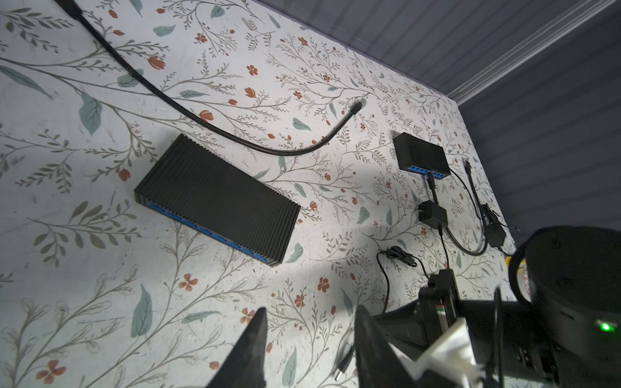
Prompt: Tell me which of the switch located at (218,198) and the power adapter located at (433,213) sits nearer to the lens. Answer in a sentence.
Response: Looking at the switch located at (218,198) and the power adapter located at (433,213), the camera sits closer to the switch.

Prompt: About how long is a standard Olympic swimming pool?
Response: A standard Olympic swimming pool is 50 metres long.

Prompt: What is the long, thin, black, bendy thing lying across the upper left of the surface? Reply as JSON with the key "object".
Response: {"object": "cable"}

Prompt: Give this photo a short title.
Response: Electronics on a floral surface

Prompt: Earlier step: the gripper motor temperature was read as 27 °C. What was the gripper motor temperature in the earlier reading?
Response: The gripper motor temperature was 27 °C.

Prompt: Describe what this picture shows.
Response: A black gripper reaches over a pale surface with a leaf and flower pattern, where two dark boxes with blue along one side lie among black cables.

